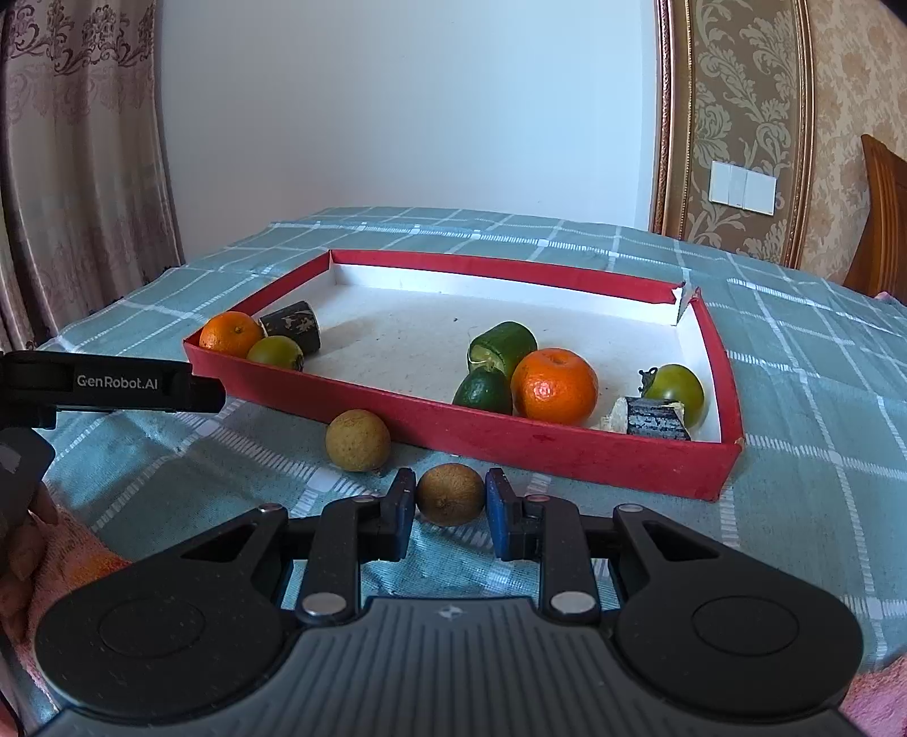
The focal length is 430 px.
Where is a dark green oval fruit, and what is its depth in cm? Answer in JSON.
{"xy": [483, 392], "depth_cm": 18.6}
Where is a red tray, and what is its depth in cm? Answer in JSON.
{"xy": [573, 454], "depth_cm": 16.8}
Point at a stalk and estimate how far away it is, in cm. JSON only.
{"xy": [654, 419], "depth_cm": 16.2}
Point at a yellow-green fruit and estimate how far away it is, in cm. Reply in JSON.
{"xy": [276, 352], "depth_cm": 22.2}
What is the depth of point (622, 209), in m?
0.821
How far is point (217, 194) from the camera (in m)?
0.915
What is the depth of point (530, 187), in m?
0.834
